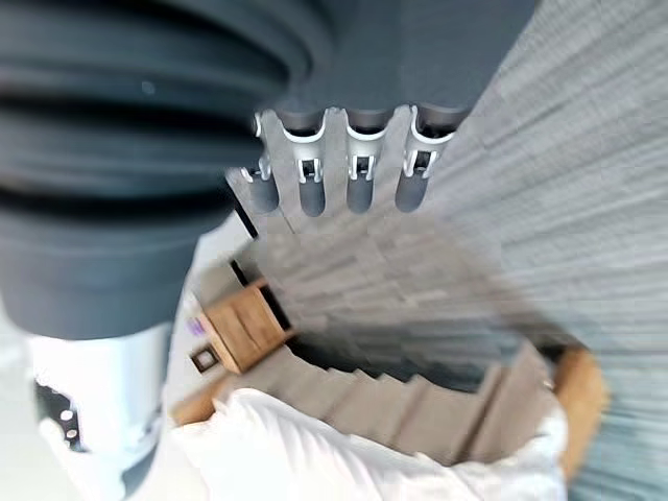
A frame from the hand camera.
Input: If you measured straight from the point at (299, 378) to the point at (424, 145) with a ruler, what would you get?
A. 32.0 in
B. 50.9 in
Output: B.
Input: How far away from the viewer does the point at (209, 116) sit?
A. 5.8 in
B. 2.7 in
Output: B.
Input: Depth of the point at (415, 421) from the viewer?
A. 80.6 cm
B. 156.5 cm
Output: A.
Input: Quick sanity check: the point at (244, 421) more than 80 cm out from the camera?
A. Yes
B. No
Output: A.
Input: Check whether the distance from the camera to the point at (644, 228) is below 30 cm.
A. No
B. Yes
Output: A.
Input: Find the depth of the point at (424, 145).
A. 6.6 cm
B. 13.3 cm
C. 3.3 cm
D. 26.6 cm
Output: B.
